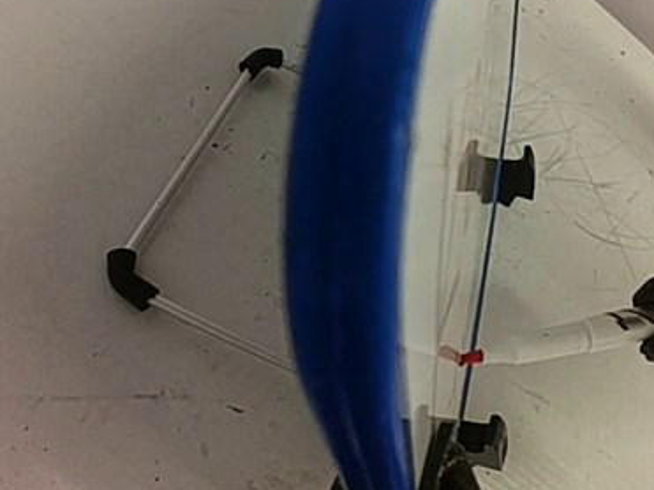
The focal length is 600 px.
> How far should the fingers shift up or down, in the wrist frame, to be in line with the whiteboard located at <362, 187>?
2.6 inches up
